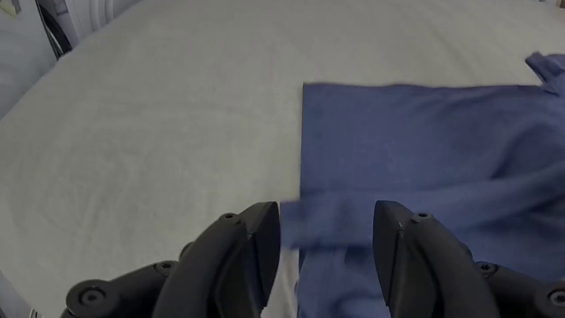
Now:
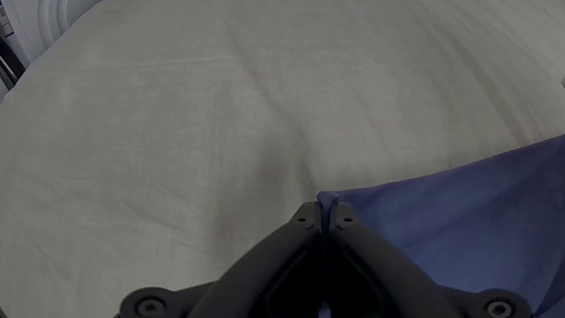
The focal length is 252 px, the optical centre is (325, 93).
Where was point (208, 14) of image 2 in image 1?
[251, 7]
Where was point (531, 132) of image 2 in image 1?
[488, 81]
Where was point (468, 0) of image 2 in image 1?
[452, 6]
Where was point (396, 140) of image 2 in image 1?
[385, 74]
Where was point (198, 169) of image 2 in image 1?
[257, 84]
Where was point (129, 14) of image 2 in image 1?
[181, 6]
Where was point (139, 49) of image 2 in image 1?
[199, 26]
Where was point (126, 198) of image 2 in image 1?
[201, 101]
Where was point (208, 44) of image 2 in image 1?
[255, 24]
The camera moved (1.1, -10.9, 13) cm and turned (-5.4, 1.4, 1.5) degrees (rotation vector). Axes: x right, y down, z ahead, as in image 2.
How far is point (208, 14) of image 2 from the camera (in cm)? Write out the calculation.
Same point in image 1: (251, 7)
Lens distortion: too large to triangulate
Estimated depth ≈ 40.4 cm
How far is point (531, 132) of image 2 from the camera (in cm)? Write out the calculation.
Same point in image 1: (488, 81)
Lens distortion: too large to triangulate
Estimated depth ≈ 24.0 cm
